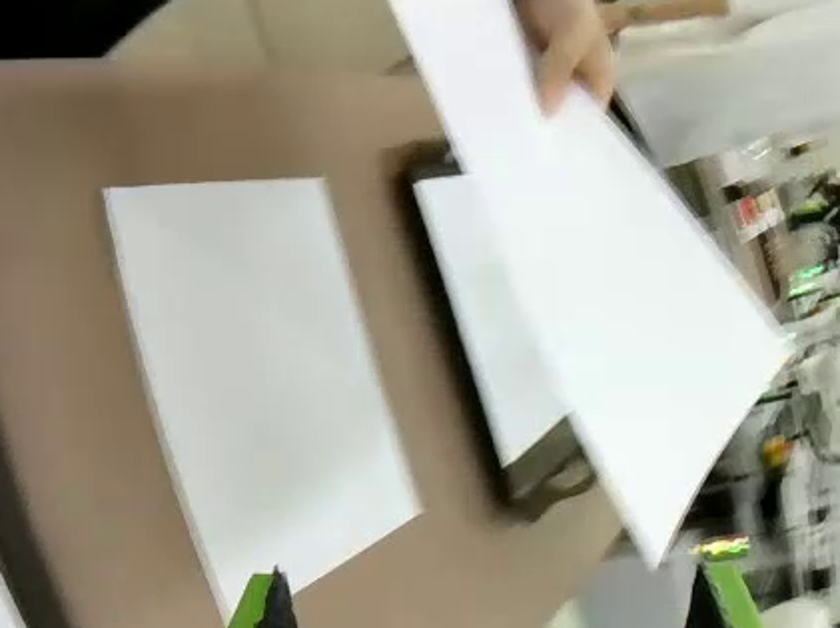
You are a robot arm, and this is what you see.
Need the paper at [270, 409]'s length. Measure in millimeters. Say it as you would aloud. Two hundred ninety-eight millimetres.
